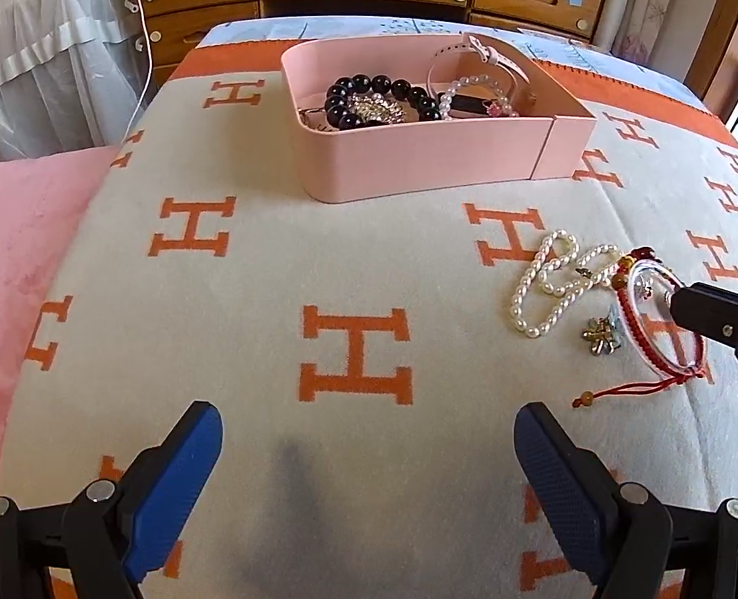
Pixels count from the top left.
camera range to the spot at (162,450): 85 mm
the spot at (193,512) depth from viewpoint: 130 mm
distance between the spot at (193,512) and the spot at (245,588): 35 mm
